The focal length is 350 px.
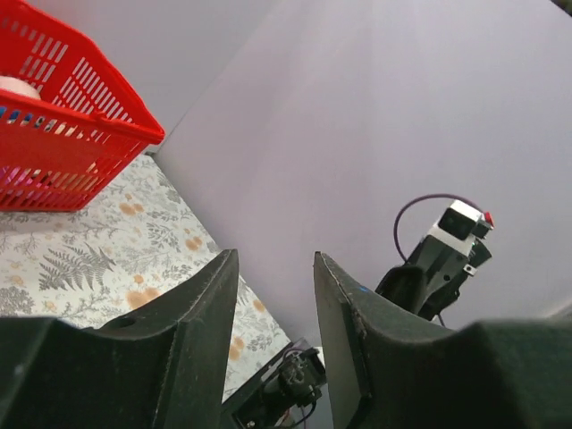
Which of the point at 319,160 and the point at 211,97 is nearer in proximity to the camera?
the point at 319,160

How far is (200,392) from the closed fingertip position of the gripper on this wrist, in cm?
7.5

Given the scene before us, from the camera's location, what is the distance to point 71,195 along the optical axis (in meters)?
0.629

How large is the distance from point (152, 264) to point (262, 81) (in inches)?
23.18

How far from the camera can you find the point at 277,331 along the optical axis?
90.8 centimetres

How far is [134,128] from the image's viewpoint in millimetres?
566

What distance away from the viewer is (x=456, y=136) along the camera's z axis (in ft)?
2.609

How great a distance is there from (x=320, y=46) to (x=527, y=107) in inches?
19.93

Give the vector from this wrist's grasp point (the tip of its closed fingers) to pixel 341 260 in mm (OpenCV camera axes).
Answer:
(164, 93, 761)

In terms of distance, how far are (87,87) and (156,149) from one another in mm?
441

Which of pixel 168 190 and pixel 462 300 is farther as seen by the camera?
pixel 168 190

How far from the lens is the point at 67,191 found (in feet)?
2.017

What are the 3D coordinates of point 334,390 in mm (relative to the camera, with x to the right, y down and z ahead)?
(16, 48, 97)

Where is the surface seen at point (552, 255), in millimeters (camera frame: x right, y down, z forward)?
(582, 80, 736)

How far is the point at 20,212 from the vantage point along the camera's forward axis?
0.591 meters

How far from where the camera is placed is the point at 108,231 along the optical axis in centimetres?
71.9

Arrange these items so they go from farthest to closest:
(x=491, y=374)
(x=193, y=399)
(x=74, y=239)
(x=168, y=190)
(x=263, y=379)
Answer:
(x=168, y=190) > (x=263, y=379) > (x=74, y=239) > (x=193, y=399) > (x=491, y=374)

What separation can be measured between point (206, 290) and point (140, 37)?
2.929 feet

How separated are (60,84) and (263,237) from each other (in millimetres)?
595

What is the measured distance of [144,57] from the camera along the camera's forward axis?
2.809 ft

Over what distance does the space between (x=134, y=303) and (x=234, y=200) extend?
0.470 metres

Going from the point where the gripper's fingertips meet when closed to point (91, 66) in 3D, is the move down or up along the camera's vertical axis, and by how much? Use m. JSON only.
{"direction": "up", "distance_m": 0.323}

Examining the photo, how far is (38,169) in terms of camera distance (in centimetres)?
52.9

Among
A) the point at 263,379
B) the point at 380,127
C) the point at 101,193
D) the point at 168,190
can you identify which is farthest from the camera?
the point at 168,190

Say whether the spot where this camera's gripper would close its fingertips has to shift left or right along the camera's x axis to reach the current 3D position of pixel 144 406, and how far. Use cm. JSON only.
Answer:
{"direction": "left", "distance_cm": 2.0}

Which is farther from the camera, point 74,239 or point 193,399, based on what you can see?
point 74,239

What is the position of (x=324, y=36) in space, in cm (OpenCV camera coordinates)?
(12.0, -47.6, 91.2)
